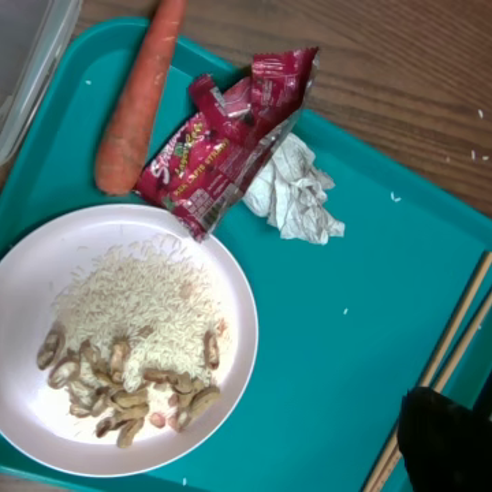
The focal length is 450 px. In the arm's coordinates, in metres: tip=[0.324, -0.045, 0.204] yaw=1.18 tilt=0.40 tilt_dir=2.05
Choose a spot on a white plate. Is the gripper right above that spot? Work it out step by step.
White plate: at (12, 357)
Where the gripper would land: (106, 253)
Gap right in the image ≈ -0.060 m
Gap up in the image ≈ -0.066 m
Image right, in the arm's axes = (cos(yaw), sin(yaw)) = (cos(1.18), sin(1.18)) = (0.381, 0.925)
Image up, in the arm's axes = (-sin(yaw), cos(yaw)) = (-0.925, 0.381)
Move = gap right · image right + gap up · image up = -0.060 · (0.381, 0.925) + (-0.066) · (-0.925, 0.381) = (0.038, -0.081) m
Target = tip + move = (0.324, -0.045) + (0.038, -0.081) = (0.362, -0.126) m
Length of the move = √(0.038² + (-0.081)²) = 0.089 m
Lined up (within 0.02 m)? 0.089 ≥ 0.02, so no
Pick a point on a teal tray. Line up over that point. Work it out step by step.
Teal tray: at (353, 343)
Where the gripper would land: (106, 253)
Gap right in the image ≈ 0.194 m
Gap up in the image ≈ -0.082 m
Image right, in the arm's axes = (cos(yaw), sin(yaw)) = (cos(1.18), sin(1.18)) = (0.381, 0.925)
Image up, in the arm's axes = (-sin(yaw), cos(yaw)) = (-0.925, 0.381)
Move = gap right · image right + gap up · image up = 0.194 · (0.381, 0.925) + (-0.082) · (-0.925, 0.381) = (0.150, 0.148) m
Target = tip + move = (0.324, -0.045) + (0.150, 0.148) = (0.474, 0.103) m
Length of the move = √(0.150² + 0.148²) = 0.211 m
Lined up to begin with (within 0.02 m)? 0.211 ≥ 0.02, so no
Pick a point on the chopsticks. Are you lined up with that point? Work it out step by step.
Chopsticks: at (454, 358)
Where the gripper would land: (106, 253)
Gap right in the image ≈ 0.295 m
Gap up in the image ≈ -0.104 m
Image right, in the arm's axes = (cos(yaw), sin(yaw)) = (cos(1.18), sin(1.18)) = (0.381, 0.925)
Image up, in the arm's axes = (-sin(yaw), cos(yaw)) = (-0.925, 0.381)
Move = gap right · image right + gap up · image up = 0.295 · (0.381, 0.925) + (-0.104) · (-0.925, 0.381) = (0.209, 0.233) m
Target = tip + move = (0.324, -0.045) + (0.209, 0.233) = (0.533, 0.188) m
Length of the move = √(0.209² + 0.233²) = 0.313 m
Lined up (within 0.02 m)? 0.313 ≥ 0.02, so no
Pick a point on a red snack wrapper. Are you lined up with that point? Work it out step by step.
Red snack wrapper: at (223, 137)
Where the gripper would land: (106, 253)
Gap right in the image ≈ 0.074 m
Gap up in the image ≈ 0.074 m
Image right, in the arm's axes = (cos(yaw), sin(yaw)) = (cos(1.18), sin(1.18)) = (0.381, 0.925)
Image up, in the arm's axes = (-sin(yaw), cos(yaw)) = (-0.925, 0.381)
Move = gap right · image right + gap up · image up = 0.074 · (0.381, 0.925) + 0.074 · (-0.925, 0.381) = (-0.040, 0.097) m
Target = tip + move = (0.324, -0.045) + (-0.040, 0.097) = (0.284, 0.052) m
Length of the move = √((-0.040)² + 0.097²) = 0.105 m
Lined up (within 0.02 m)? 0.105 ≥ 0.02, so no
